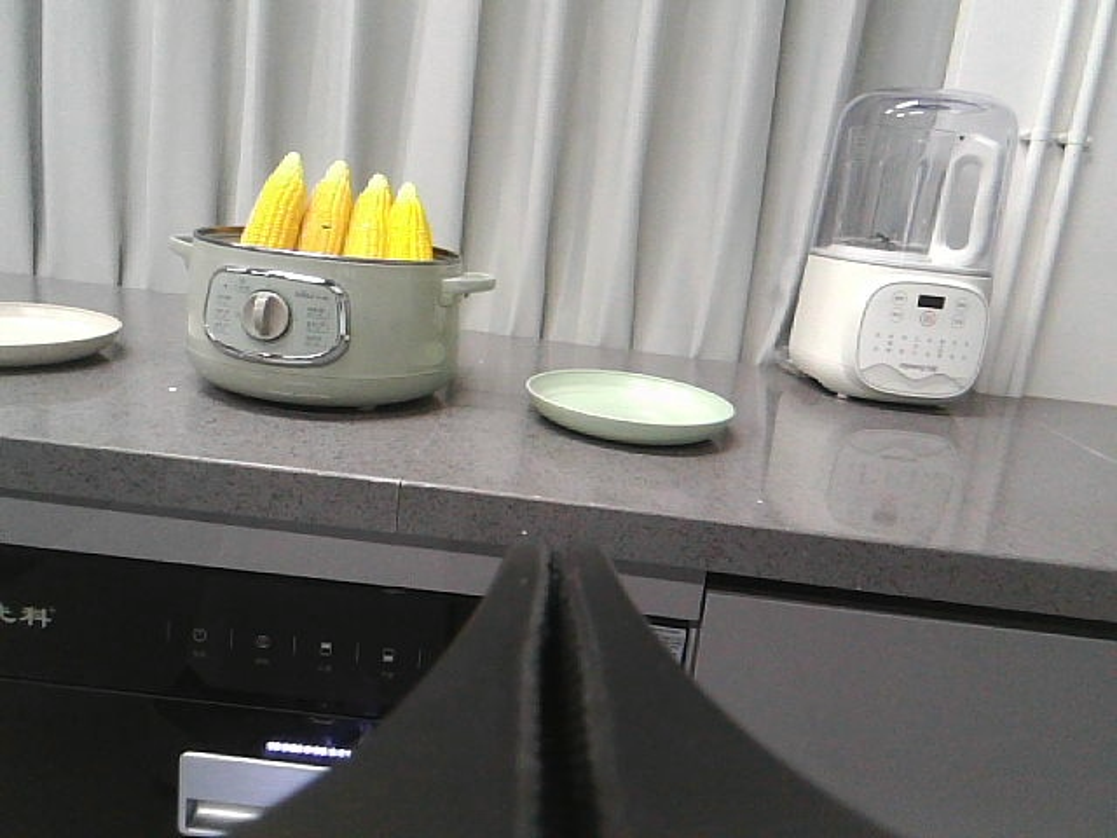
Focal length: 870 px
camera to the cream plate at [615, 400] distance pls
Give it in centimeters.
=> 87.5
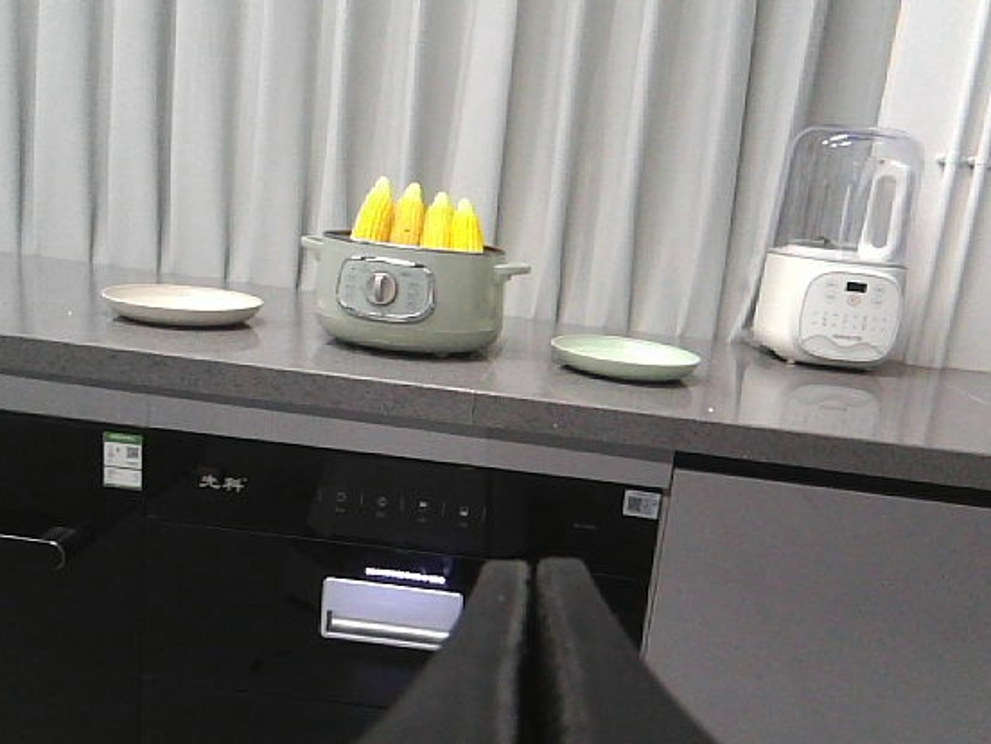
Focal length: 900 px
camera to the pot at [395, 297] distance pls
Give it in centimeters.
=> 105.5
